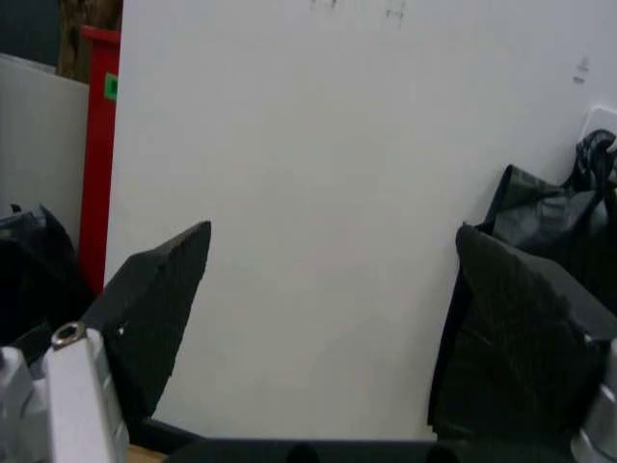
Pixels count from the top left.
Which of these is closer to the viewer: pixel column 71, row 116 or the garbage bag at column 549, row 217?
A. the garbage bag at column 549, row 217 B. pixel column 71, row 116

A. the garbage bag at column 549, row 217

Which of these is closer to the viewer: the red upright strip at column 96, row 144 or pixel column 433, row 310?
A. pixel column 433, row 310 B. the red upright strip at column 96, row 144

A. pixel column 433, row 310

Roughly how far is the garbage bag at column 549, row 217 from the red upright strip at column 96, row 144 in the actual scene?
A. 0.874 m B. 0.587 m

A. 0.874 m

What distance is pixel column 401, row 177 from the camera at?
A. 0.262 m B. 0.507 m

B. 0.507 m

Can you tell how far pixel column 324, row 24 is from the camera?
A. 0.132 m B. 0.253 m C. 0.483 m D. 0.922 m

C. 0.483 m

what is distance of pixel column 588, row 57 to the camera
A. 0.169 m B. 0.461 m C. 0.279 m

B. 0.461 m

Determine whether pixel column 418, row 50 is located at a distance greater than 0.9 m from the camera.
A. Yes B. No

B. No

